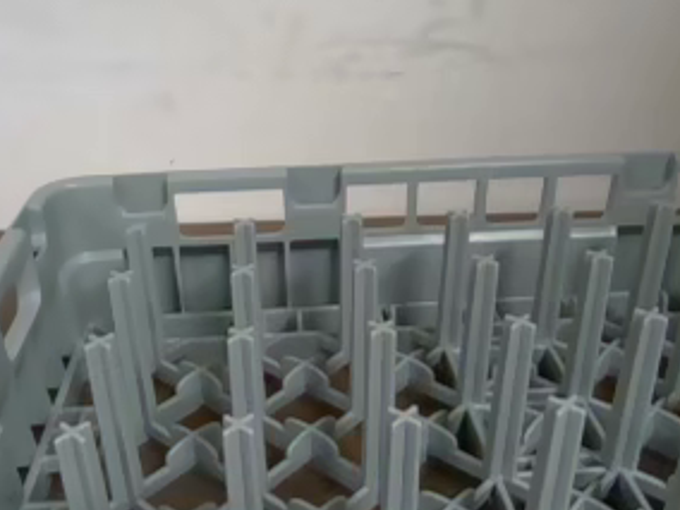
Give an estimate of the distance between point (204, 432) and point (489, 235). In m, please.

0.206 m

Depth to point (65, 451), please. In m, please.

0.239 m

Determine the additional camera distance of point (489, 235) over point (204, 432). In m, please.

0.106 m

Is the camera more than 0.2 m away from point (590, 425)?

yes

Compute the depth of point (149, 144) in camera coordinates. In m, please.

0.622 m

